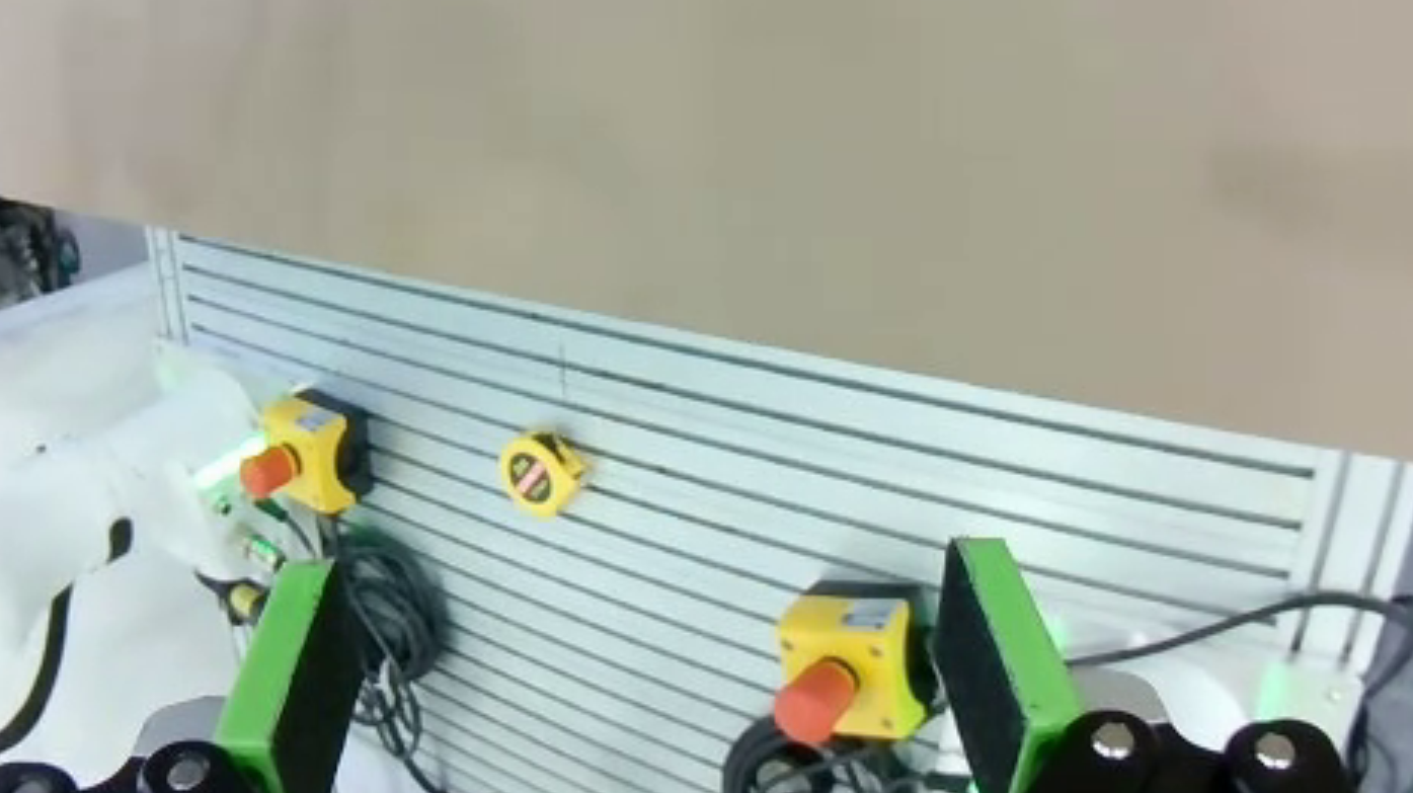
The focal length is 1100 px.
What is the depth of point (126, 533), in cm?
86.4
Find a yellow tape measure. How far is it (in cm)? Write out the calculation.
Location: (545, 472)
Endpoints: (512, 442), (570, 500)
Apparent size = √((570 − 512)² + (500 − 442)²) = 82 px
Actual size ≈ 5.8 cm
Depth = focal length × actual size / apparent size = 1100 × 5.8 / 82 = 77.8 cm
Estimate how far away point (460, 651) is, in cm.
91.2
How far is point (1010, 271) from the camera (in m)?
0.403
